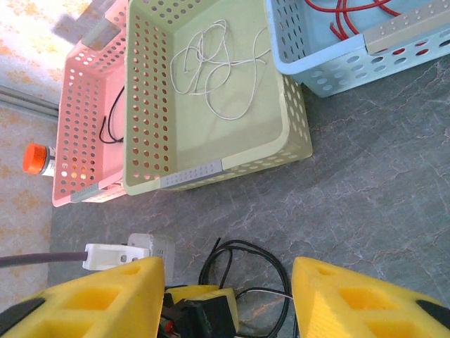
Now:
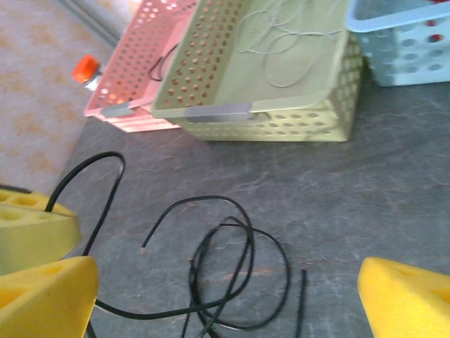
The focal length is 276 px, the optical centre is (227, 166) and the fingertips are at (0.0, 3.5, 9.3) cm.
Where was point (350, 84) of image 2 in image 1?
[297, 109]
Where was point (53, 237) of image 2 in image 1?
out of view
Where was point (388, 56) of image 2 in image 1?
[321, 78]
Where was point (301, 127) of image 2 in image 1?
[271, 161]
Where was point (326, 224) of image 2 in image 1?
[324, 236]
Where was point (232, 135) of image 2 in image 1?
[208, 181]
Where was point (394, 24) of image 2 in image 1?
[318, 63]
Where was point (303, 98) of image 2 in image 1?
[268, 147]
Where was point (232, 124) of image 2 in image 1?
[207, 178]
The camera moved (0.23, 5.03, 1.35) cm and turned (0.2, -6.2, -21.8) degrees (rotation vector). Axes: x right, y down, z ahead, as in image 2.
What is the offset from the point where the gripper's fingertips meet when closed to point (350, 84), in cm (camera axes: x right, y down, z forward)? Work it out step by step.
In image 1: (297, 109)
Lens distortion: small
Corrected for the turn = (297, 109) rotated by (-0.2, 6.2, 21.8) degrees = (346, 145)
Parallax in y = 145 - 84 = 61 px
Pixels from centre = 145 - 166 = -21 px
Depth = (focal length * move down - pixels from centre * move ahead) / parallax = (276 * 5.03 - (-21) * 1.35) / 61 = (1388.28 - (-28.35)) / 61 = 1416.63 / 61 = 23.2 cm
Right of the camera = (x - centre x) * depth / focal length = (350 - 227) * 23.2 / 276 = 10.3 cm
Down from the camera = (y - centre y) * depth / focal length = (84 - 166) * 23.2 / 276 = -6.9 cm
From the fingertips = (right, down, depth) - fingertips = (10.3, -6.9, 23.2) - (0.0, 3.5, 9.3) = (10.3, -10.4, 13.9) cm
Would the fingertips close on that exact spot? no
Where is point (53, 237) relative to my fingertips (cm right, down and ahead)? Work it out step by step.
In image 1: out of view, so can't triangulate
Estimated depth: about 13.0 cm
Right of the camera = (x - centre x) * depth / focal length = (53 - 227) * 13.0 / 276 = -8.2 cm
Down from the camera = (y - centre y) * depth / focal length = (237 - 166) * 13.0 / 276 = 3.3 cm
From the fingertips = (right, down, depth) - fingertips = (-8.2, 3.3, 13.0) - (0.0, 3.5, 9.3) = (-8.2, -0.2, 3.7) cm
Would the fingertips close on that exact spot? no
